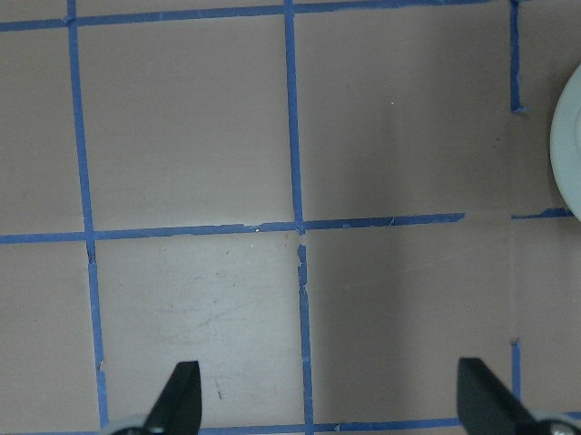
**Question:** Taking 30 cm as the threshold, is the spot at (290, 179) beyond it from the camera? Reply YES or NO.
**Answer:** YES

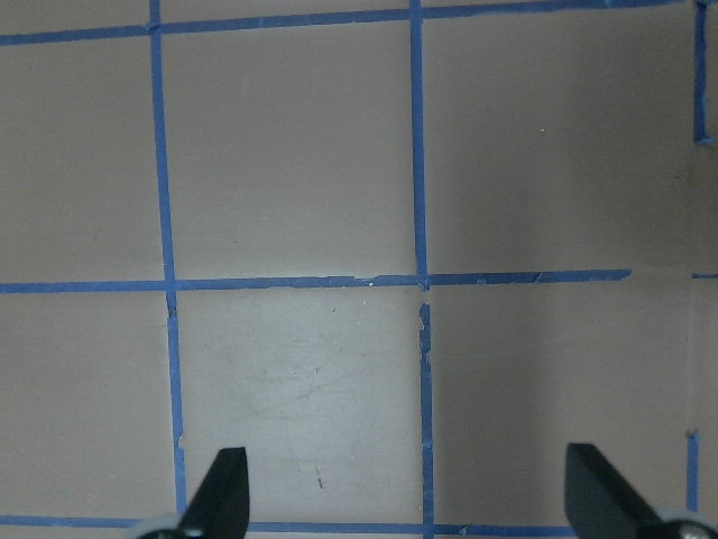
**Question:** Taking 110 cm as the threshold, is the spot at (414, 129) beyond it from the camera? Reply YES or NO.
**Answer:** NO

